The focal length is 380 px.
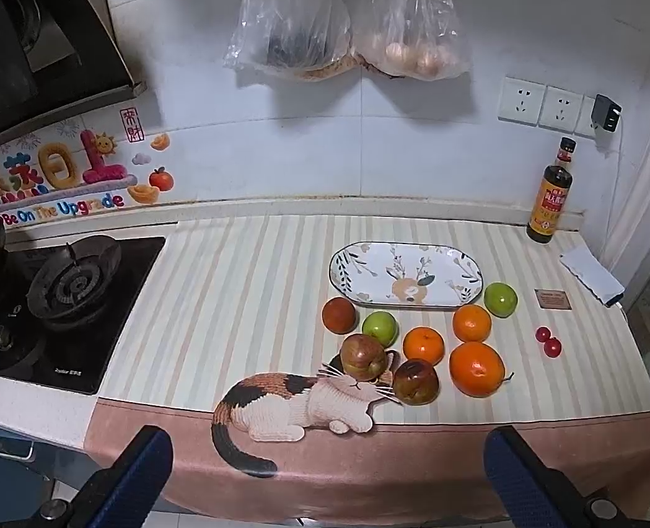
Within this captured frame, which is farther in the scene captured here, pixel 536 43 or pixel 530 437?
pixel 536 43

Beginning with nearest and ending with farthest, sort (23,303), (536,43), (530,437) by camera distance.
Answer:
(530,437) → (536,43) → (23,303)

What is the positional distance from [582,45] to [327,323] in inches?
27.27

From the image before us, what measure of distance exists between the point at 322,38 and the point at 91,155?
1.893 ft

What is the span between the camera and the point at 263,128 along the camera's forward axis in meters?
0.695

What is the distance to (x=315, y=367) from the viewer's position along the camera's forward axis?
544 millimetres

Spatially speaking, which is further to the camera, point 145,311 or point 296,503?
point 145,311

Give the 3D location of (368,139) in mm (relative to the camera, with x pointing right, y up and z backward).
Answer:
(82, 242, -700)

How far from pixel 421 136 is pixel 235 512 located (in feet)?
2.476

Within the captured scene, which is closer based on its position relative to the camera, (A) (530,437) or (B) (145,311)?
(A) (530,437)

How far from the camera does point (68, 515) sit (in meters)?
0.058

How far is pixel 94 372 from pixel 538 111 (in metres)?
0.933

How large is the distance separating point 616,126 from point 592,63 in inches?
5.02

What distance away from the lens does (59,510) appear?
0.190ft

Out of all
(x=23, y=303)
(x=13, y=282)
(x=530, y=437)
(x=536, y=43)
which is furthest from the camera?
(x=13, y=282)

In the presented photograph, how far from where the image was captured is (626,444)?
39.8cm

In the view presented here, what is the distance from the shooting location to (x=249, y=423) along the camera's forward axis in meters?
0.480

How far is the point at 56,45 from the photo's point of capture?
0.462 meters

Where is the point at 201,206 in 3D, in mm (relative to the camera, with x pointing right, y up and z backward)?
(-276, 134, -817)

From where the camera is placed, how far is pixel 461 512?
0.462 m

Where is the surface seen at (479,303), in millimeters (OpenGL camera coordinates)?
(272, -64, -622)

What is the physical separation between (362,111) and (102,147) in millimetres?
558

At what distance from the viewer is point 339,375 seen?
0.534 metres
